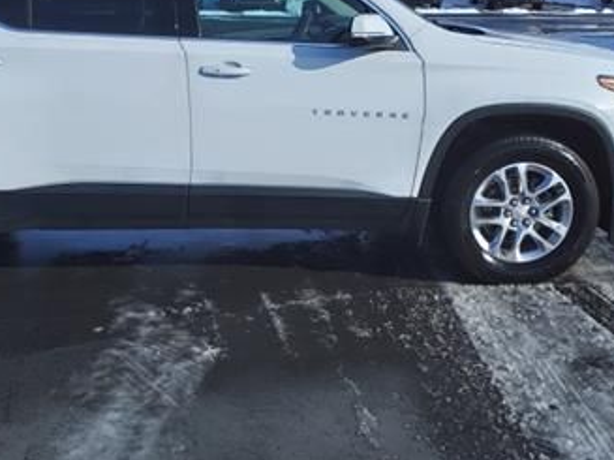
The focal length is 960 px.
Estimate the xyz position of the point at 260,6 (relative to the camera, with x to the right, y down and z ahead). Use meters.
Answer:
(-0.24, -1.15, 4.88)

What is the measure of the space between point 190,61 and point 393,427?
6.75 ft

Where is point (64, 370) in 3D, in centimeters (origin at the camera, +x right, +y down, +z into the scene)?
(-107, 62, 421)

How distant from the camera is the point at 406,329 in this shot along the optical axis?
4.76 metres

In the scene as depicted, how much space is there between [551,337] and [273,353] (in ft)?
4.34

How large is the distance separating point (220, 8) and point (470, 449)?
249 cm

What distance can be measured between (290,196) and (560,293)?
154 centimetres

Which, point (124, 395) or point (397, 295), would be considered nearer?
point (124, 395)

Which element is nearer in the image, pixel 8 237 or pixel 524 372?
pixel 524 372

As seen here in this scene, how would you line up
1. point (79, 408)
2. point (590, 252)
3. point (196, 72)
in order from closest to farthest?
point (79, 408), point (196, 72), point (590, 252)

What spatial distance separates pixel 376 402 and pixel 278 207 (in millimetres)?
1344

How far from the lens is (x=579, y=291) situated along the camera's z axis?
17.4 ft

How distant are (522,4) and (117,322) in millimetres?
30740

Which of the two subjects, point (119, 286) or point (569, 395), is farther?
point (119, 286)

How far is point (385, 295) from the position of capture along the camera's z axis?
5212 mm

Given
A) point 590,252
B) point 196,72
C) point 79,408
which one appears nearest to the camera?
point 79,408

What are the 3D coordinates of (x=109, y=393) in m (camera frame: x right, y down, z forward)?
(-0.83, 0.68, 4.00)

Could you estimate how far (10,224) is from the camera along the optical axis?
491 centimetres

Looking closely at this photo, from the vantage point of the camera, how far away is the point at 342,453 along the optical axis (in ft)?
11.8

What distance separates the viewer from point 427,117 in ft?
16.2

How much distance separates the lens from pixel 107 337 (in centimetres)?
457

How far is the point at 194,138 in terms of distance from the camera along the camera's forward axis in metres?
4.81

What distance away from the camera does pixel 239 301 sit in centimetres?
508
